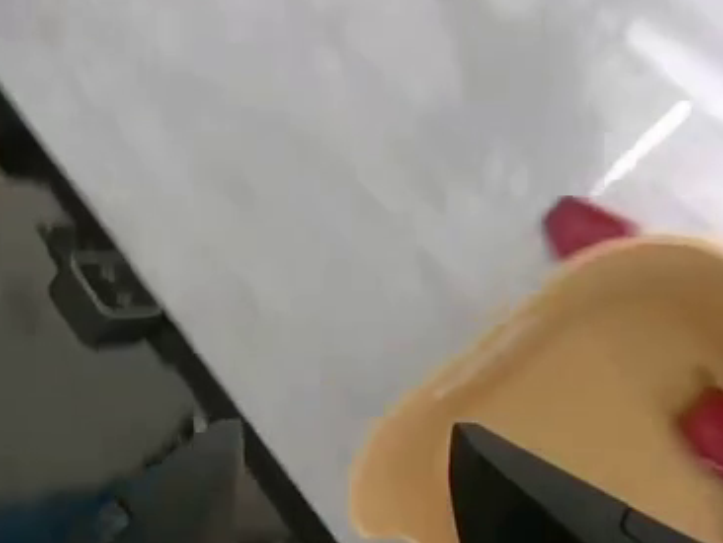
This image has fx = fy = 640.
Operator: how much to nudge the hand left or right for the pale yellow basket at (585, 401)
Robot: 111 millimetres right
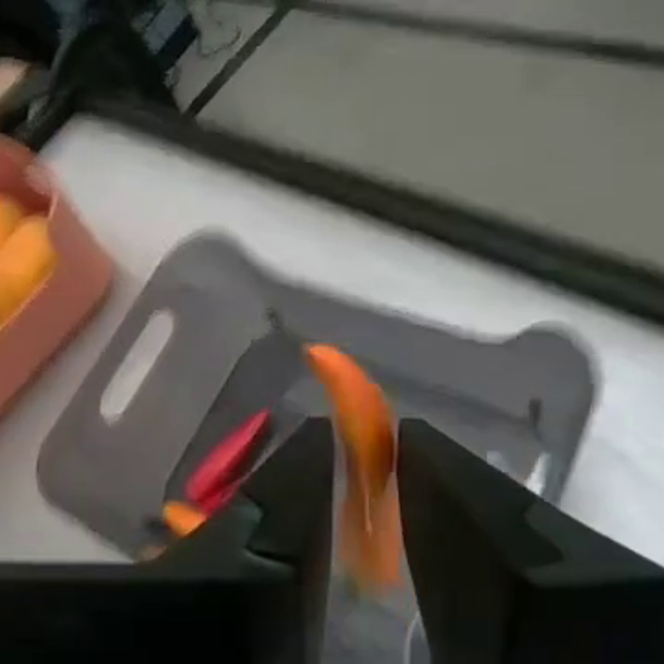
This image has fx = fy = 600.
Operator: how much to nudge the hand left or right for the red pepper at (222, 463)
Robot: 55 millimetres left
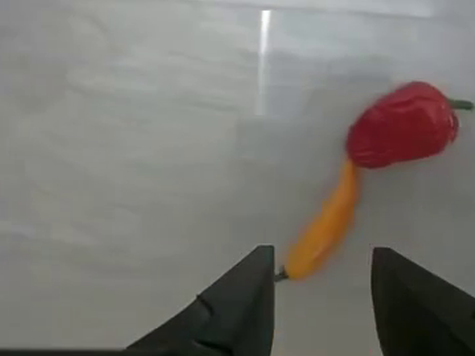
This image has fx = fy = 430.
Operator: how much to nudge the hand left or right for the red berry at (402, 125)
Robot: 31 millimetres right
